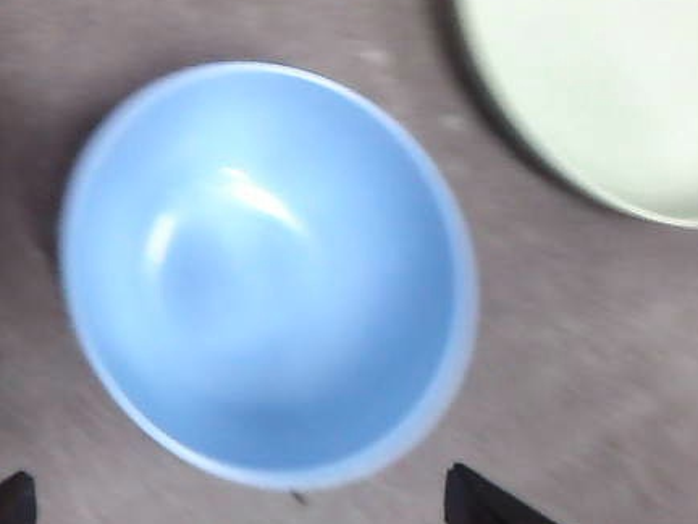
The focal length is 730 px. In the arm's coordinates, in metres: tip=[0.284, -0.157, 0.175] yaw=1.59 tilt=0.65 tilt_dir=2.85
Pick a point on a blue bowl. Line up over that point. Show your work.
Blue bowl: pixel (265, 270)
Where the gripper would land: (155, 498)
Error right in the image ≈ 0.040 m
Error up in the image ≈ 0.085 m
Image right, in the arm's axes = (cos(yaw), sin(yaw)) = (cos(1.59), sin(1.59)) = (-0.019, 1.000)
Image up, in the arm's axes = (-sin(yaw), cos(yaw)) = (-1.000, -0.019)
Move = error right * image right + error up * image up = 0.040 * (-0.019, 1.000) + 0.085 * (-1.000, -0.019) = (-0.086, 0.038) m
Goal = tip + move = (0.284, -0.157) + (-0.086, 0.038) = (0.198, -0.119) m
Length of the move = sqrt((-0.086)^2 + 0.038^2) = 0.094 m
Already lined up (within 0.02 m)? 0.094 >= 0.02, so no
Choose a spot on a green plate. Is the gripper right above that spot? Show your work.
Green plate: pixel (621, 55)
Where the gripper would land: (155, 498)
Error right in the image ≈ 0.218 m
Error up in the image ≈ 0.204 m
Image right, in the arm's axes = (cos(yaw), sin(yaw)) = (cos(1.59), sin(1.59)) = (-0.019, 1.000)
Image up, in the arm's axes = (-sin(yaw), cos(yaw)) = (-1.000, -0.019)
Move = error right * image right + error up * image up = 0.218 * (-0.019, 1.000) + 0.204 * (-1.000, -0.019) = (-0.208, 0.214) m
Goal = tip + move = (0.284, -0.157) + (-0.208, 0.214) = (0.076, 0.057) m
Length of the move = sqrt((-0.208)^2 + 0.214^2) = 0.298 m
Lined up (within 0.02 m)? 0.298 >= 0.02, so no
